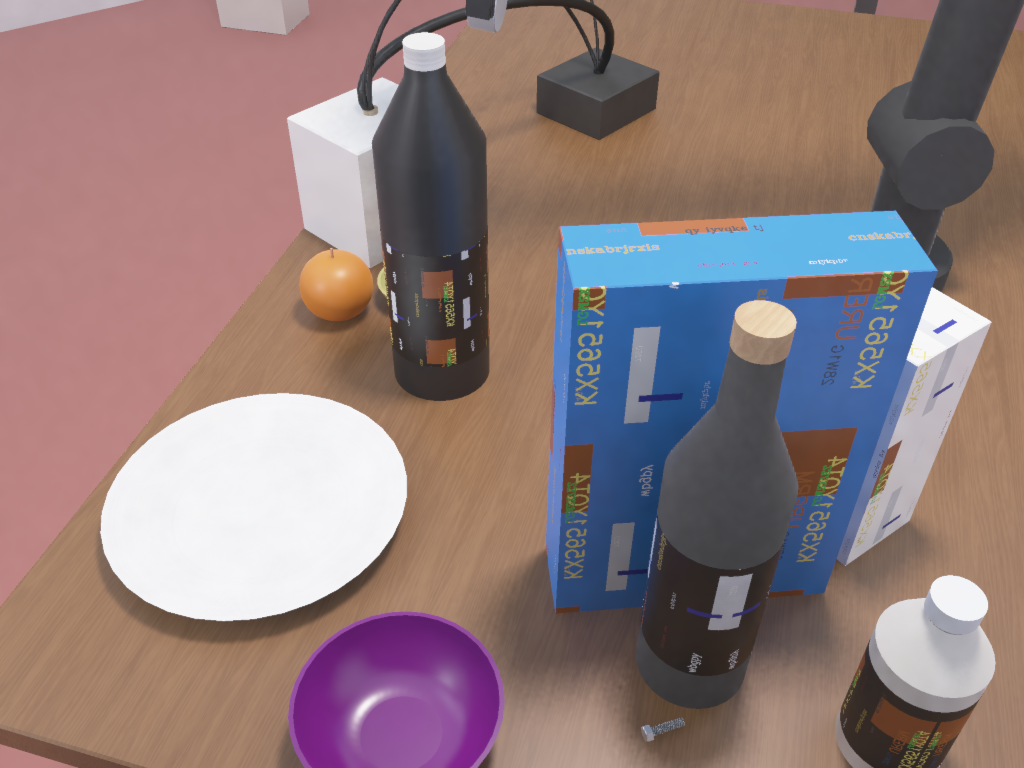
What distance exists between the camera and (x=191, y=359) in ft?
6.142

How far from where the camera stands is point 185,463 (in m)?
0.821

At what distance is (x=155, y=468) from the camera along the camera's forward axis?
0.810 m

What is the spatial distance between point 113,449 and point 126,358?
9.52 inches

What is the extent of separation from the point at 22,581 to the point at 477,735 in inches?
14.44

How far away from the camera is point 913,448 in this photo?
2.302 ft

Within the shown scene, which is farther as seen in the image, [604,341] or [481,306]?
[481,306]

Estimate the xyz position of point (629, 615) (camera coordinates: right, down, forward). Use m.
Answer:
(0.085, 0.167, 0.723)

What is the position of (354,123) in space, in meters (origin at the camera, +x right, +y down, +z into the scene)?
(-0.157, -0.259, 0.995)

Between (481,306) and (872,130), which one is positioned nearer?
(481,306)

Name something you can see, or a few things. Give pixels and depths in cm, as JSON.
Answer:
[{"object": "bottle", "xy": [434, 228], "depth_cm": 77.0}, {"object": "plate", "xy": [253, 507], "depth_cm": 79.3}]

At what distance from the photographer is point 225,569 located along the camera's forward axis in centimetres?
74.7

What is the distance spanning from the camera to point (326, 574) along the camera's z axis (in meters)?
0.732

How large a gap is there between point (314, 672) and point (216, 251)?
1.639 meters

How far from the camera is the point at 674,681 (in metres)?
0.654

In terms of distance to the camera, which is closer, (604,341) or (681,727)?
(604,341)

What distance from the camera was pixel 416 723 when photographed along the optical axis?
655 mm

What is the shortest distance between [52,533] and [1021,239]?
1411mm
